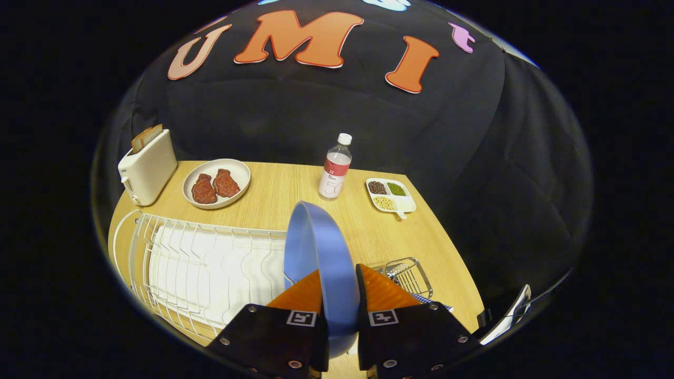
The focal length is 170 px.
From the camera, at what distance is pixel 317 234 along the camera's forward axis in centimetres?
10.8

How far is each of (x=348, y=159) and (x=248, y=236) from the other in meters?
0.28

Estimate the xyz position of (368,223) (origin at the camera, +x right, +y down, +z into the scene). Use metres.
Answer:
(0.066, 0.077, 0.415)

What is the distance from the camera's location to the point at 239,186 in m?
0.39

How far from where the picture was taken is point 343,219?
1.331 feet

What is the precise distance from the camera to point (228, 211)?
32.8 centimetres

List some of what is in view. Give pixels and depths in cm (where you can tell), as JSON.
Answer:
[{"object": "blue plate", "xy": [321, 247], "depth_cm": 10.0}, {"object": "water bottle", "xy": [335, 168]}, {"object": "wooden table", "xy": [363, 231], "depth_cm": 39.2}, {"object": "small wire basket", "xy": [409, 273]}, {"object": "white wire dish rack", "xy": [200, 263]}]

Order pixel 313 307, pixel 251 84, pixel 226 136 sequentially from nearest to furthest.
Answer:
pixel 313 307, pixel 251 84, pixel 226 136

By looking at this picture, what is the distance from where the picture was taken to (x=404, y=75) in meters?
0.40

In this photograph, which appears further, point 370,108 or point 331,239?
point 370,108

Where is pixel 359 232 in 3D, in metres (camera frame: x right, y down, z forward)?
(0.042, 0.096, 0.385)

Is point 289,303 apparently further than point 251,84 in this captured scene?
No

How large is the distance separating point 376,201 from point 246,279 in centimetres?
37.8

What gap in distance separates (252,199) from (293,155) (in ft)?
0.90

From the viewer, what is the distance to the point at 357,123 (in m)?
0.53

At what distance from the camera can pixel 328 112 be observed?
0.48 m

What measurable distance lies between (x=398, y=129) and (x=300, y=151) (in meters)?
0.37

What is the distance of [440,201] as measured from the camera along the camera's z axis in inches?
34.67
